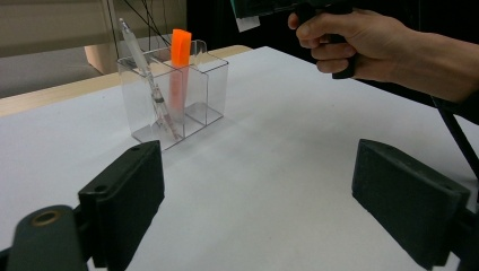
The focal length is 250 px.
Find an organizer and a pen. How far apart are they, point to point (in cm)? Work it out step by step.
Organizer: at (192, 84), depth ≈ 28.9 cm
Pen: at (164, 116), depth ≈ 27.7 cm
Offset in the image plane ≈ 4.9 cm
Depth offset = 28.9 - 27.7 = 1.2 cm
Total distance = sqrt(offset in the image plane^2 + depth offset^2) = sqrt(4.9^2 + 1.2^2) = 5.0 cm
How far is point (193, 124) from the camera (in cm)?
32.7
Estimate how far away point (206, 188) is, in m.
0.266
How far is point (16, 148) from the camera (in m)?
0.282
